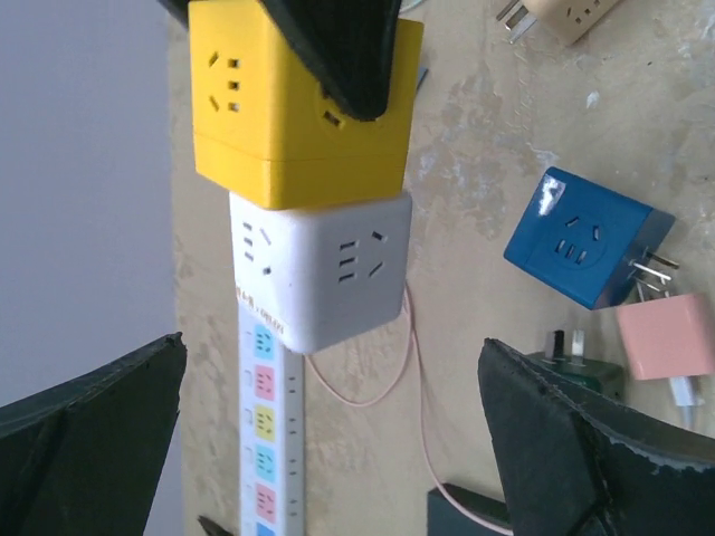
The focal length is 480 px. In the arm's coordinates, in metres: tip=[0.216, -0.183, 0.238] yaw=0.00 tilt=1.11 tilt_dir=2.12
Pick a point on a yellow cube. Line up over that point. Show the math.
Yellow cube: pixel (296, 106)
Spot straight below the gripper: (595, 317)
Gap right in the image: about 0.003 m
Gap up in the image: about 0.070 m
Image right, in the arm's axes = (cos(yaw), sin(yaw)) = (cos(0.00), sin(0.00)) = (1.000, 0.000)
Image up, in the arm's axes = (-sin(yaw), cos(yaw)) = (0.000, 1.000)
Move = gap right * image right + gap up * image up = 0.003 * (1.000, 0.000) + 0.070 * (0.000, 1.000) = (0.003, 0.070) m
New position = tip + move = (0.216, -0.183) + (0.003, 0.070) = (0.219, -0.113) m
Distance to move = sqrt(0.003^2 + 0.070^2) = 0.070 m
Lined up before the move (within 0.02 m)? 0.070 >= 0.02, so no
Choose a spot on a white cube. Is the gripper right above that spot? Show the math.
White cube: pixel (318, 268)
Spot straight below the gripper: (595, 317)
Gap right in the image: about -0.016 m
Gap up in the image: about 0.025 m
Image right, in the arm's axes = (cos(yaw), sin(yaw)) = (cos(0.00), sin(0.00)) = (1.000, 0.000)
Image up, in the arm's axes = (-sin(yaw), cos(yaw)) = (0.000, 1.000)
Move = gap right * image right + gap up * image up = -0.016 * (1.000, 0.000) + 0.025 * (0.000, 1.000) = (-0.016, 0.025) m
New position = tip + move = (0.216, -0.183) + (-0.016, 0.025) = (0.200, -0.158) m
Distance to move = sqrt((-0.016)^2 + 0.025^2) = 0.030 m
Lined up (within 0.02 m)? 0.030 >= 0.02, so no
